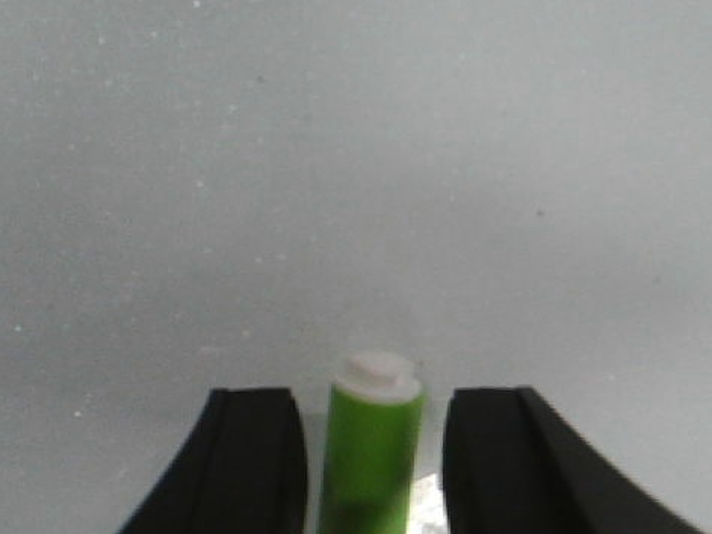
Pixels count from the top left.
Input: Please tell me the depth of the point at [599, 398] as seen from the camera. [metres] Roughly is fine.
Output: 0.14 m
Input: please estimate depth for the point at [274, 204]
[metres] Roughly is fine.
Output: 0.13 m
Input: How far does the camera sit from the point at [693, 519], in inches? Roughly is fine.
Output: 6 in
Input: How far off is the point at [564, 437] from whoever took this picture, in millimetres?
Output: 97 mm
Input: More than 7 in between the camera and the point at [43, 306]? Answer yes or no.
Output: no
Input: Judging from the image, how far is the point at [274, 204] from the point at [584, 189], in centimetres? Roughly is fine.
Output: 6 cm
